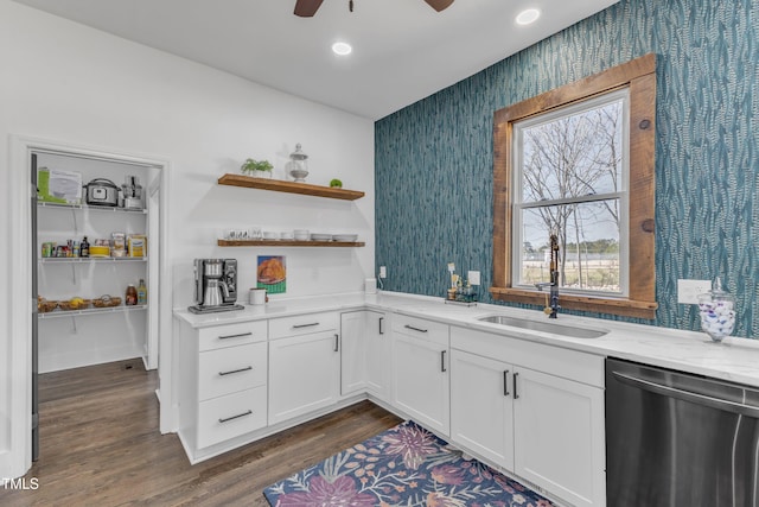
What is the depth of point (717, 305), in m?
1.666
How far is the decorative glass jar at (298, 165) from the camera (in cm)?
319.7
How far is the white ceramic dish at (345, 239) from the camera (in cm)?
348.8
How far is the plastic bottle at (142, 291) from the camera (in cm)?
420.7
